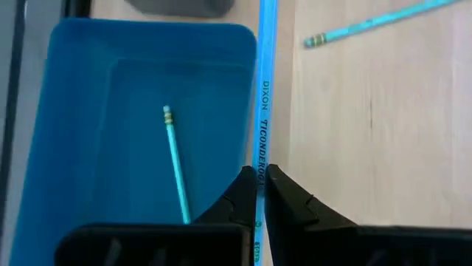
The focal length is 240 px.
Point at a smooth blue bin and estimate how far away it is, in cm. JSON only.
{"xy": [127, 67], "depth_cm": 26.5}
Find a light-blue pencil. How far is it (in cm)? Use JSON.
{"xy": [320, 39], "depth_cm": 23.1}
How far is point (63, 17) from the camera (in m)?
0.27
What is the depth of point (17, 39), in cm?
29.3
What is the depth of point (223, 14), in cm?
25.1
